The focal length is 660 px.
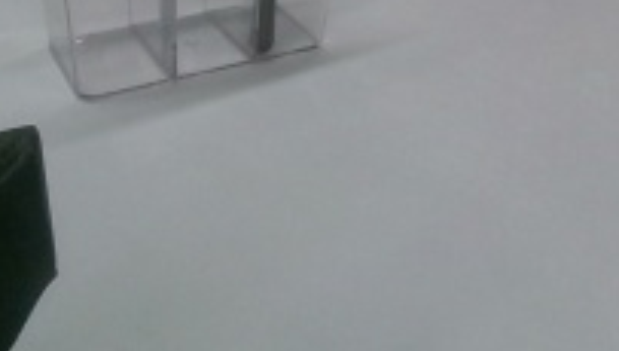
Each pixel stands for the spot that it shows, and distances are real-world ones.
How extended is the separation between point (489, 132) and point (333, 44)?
95 mm

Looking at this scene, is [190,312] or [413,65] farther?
[413,65]

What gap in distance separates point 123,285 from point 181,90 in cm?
11.3

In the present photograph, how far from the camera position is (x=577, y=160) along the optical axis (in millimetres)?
285

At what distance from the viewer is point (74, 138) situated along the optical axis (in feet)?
0.86

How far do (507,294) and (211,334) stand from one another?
97 mm

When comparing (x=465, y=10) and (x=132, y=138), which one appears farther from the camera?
(x=465, y=10)

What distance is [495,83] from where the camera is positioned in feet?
1.07

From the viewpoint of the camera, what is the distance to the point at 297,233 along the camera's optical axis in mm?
236

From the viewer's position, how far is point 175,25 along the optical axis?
0.28m

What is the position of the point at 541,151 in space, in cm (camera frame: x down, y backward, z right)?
(-1.1, -28.7, 10.0)

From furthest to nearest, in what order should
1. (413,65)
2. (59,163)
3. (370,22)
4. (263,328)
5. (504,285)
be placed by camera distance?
(370,22), (413,65), (59,163), (504,285), (263,328)

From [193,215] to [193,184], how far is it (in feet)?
0.05

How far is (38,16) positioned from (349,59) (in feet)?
0.53

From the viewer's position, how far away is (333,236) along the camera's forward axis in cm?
23.7

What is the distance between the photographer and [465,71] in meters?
0.33

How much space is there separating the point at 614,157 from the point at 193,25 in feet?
0.63

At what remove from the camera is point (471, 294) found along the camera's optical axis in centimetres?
22.4

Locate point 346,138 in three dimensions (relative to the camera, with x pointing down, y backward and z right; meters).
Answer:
(-0.016, -0.281, 0.015)

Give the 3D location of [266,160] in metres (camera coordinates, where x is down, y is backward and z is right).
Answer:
(-0.006, -0.265, -0.017)

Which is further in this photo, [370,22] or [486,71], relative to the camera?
[370,22]

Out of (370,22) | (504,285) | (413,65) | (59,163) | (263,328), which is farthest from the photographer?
(370,22)

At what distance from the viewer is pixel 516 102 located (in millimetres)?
317
